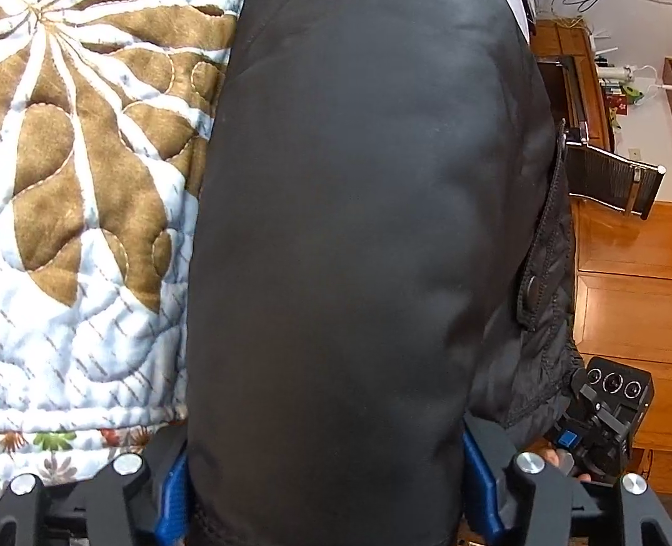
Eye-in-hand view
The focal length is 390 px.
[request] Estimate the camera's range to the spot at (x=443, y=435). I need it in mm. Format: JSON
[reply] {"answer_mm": 80}
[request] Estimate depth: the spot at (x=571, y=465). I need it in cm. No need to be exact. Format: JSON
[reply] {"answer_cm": 29}
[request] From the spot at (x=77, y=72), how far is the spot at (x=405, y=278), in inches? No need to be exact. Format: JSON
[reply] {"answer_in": 4}
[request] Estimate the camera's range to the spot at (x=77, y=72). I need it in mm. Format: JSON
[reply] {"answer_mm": 74}
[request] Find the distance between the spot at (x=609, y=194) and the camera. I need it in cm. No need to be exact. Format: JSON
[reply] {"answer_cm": 127}
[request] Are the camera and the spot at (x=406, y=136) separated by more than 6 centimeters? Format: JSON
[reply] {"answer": true}
